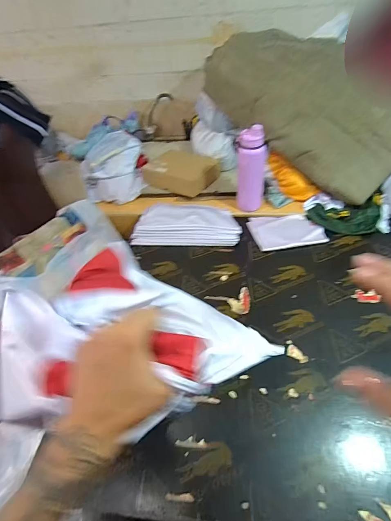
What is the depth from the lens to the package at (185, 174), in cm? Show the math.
Opposite edges: (148, 161), (214, 182)
True span across the line of sight ≈ 29.4 cm
Apparent span = sqrt((214 - 148)^2 + (182 - 161)^2) = 69 px
Focal length ≈ 300 px
Distance from the camera = focal length * true span / apparent span = 300 * 29.4 / 69 = 127.8 cm
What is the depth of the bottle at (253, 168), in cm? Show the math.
Opposite edges: (252, 125), (251, 212)
True span across the line of sight ≈ 30.4 cm
Apparent span = sqrt((252 - 251)^2 + (212 - 125)^2) = 87 px
Distance from the camera = focal length * true span / apparent span = 300 * 30.4 / 87 = 104.8 cm
